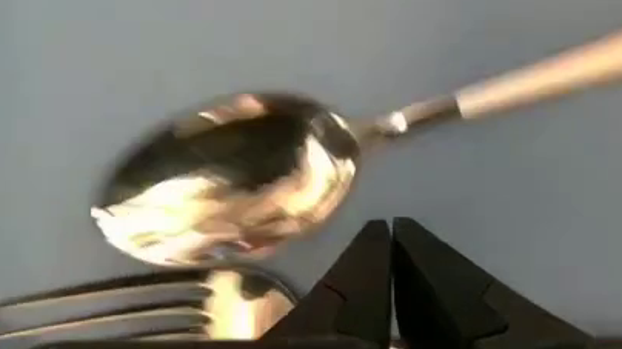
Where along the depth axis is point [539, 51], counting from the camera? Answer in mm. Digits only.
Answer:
106
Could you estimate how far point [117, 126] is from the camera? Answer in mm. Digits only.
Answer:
127
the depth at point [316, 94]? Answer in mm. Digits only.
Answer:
116
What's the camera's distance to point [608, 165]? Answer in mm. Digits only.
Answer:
107
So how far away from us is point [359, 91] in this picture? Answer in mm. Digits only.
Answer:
115
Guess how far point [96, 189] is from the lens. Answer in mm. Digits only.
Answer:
130
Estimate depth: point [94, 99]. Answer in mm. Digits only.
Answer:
128
